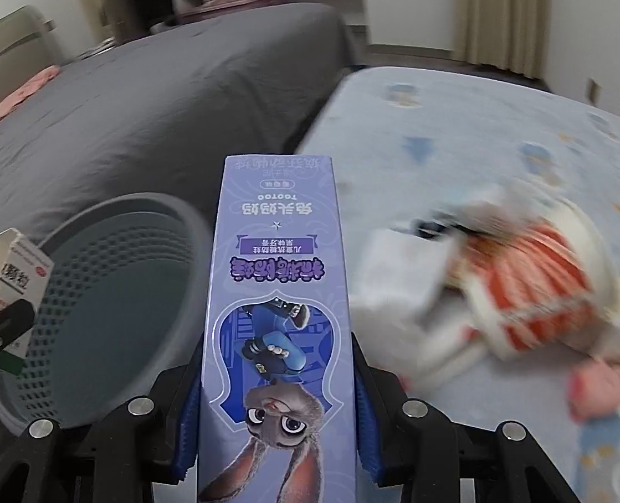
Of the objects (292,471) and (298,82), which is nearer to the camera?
(292,471)

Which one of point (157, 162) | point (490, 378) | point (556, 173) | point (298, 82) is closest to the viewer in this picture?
point (490, 378)

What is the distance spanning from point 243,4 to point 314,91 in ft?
4.826

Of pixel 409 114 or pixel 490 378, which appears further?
pixel 409 114

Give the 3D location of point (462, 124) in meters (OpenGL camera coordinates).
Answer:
(0.188, 0.155, -0.366)

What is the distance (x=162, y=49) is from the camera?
85.8 cm

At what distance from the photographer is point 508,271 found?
16.0cm

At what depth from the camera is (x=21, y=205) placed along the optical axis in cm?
35.9

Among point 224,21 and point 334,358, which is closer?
point 334,358

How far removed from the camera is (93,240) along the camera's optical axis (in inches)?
13.34

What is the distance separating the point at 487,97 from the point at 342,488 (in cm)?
51.5

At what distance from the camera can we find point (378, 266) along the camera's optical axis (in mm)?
221

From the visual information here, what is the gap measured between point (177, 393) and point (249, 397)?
2.0cm

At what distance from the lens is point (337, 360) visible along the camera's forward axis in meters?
0.094

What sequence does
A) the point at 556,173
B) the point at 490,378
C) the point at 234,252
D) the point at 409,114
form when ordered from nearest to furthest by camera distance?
the point at 234,252, the point at 490,378, the point at 556,173, the point at 409,114

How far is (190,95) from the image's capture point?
542 mm

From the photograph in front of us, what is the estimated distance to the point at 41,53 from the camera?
1473 millimetres

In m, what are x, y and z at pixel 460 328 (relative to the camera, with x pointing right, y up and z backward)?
(0.092, -0.045, -0.188)

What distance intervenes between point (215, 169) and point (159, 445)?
60.2cm

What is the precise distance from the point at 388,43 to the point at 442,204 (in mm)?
1978

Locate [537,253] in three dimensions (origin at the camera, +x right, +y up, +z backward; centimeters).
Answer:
(11.9, 0.0, -14.9)

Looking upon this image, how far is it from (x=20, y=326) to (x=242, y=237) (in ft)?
0.471

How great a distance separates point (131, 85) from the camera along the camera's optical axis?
2.039ft
